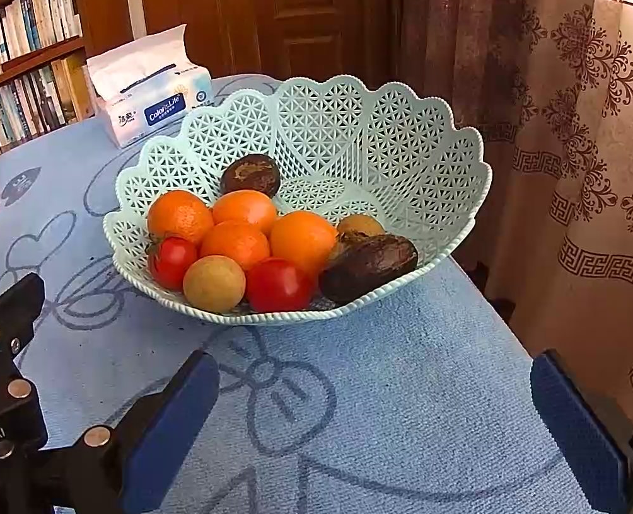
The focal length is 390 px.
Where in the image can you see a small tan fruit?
(359,225)

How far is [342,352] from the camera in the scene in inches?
7.02

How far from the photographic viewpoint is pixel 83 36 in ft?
2.569

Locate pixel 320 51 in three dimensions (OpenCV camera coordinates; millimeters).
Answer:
(-3, -612, 1044)

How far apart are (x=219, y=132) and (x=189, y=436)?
0.235 meters

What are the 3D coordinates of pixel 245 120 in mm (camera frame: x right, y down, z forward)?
(-57, -104, 284)

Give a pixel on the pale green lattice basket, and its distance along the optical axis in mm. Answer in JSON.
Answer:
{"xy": [374, 130], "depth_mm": 270}

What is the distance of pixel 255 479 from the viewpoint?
0.136 metres

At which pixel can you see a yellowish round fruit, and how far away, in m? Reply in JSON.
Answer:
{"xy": [214, 282], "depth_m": 0.159}

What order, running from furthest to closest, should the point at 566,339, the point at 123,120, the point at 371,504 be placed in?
the point at 566,339
the point at 123,120
the point at 371,504

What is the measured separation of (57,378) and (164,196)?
0.122m

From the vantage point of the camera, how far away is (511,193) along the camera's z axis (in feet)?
2.513

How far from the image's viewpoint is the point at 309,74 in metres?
1.091

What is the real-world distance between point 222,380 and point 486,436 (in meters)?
0.120

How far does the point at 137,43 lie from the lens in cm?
35.7

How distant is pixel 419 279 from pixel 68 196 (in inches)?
12.64

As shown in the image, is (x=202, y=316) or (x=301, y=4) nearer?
(x=202, y=316)

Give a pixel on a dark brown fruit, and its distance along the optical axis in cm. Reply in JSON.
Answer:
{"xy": [368, 265], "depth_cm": 15.5}

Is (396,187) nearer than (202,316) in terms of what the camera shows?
No

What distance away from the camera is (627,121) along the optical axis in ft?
1.082

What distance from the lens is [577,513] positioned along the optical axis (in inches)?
3.95
